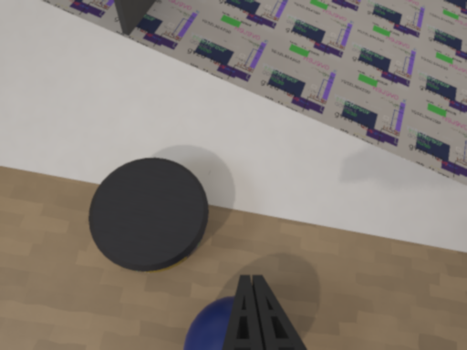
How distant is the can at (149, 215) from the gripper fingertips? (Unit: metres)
0.115 metres
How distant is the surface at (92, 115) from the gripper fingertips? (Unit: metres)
0.227 metres
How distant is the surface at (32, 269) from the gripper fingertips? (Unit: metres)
0.187 metres
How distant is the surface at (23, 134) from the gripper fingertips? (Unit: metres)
0.246 metres
